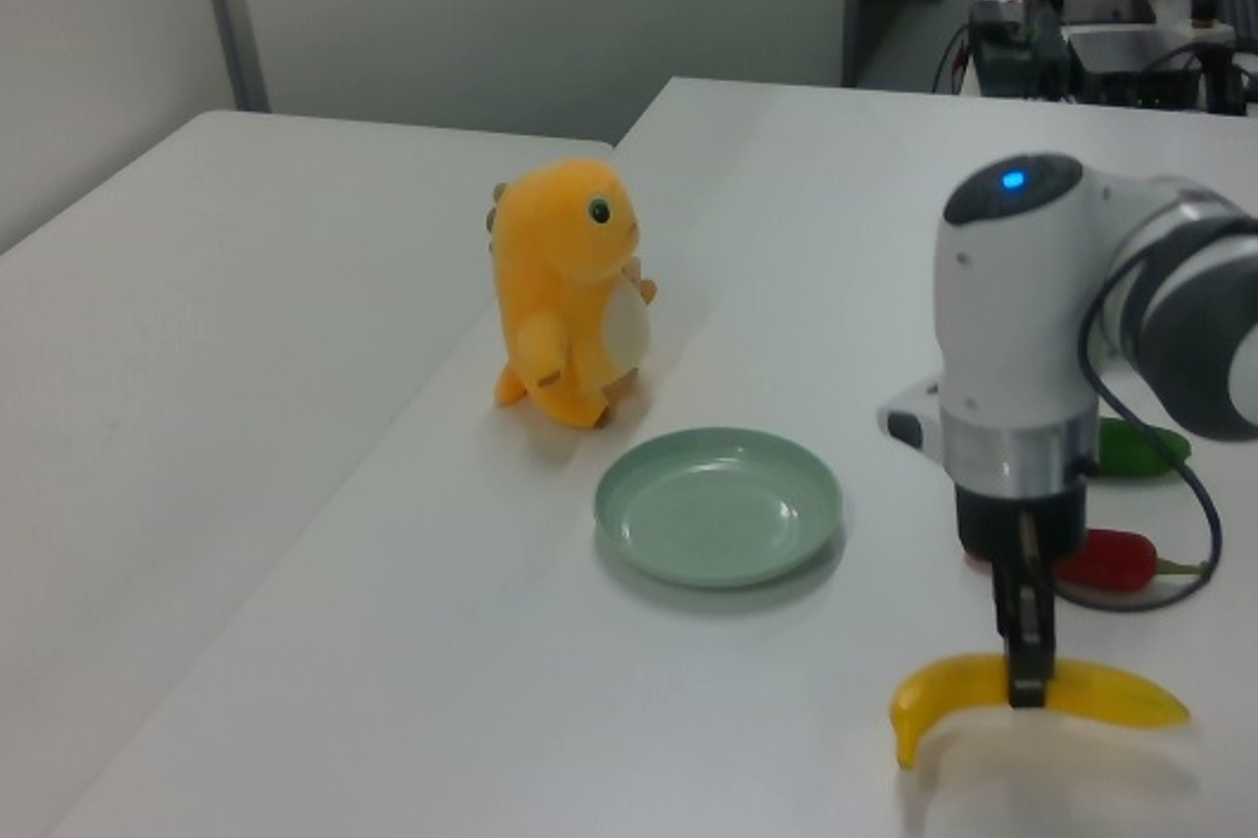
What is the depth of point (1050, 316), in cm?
75.0
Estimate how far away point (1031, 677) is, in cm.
88.5
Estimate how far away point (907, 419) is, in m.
0.864
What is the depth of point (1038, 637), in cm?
84.6
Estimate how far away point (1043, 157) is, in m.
0.759
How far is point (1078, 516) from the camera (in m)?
0.839
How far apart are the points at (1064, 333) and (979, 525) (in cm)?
13.9
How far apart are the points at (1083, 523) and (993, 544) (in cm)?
5.6
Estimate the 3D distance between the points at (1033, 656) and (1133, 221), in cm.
25.8
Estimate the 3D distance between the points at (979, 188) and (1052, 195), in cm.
4.1
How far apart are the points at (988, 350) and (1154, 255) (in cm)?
9.4
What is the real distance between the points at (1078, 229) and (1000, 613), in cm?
26.0
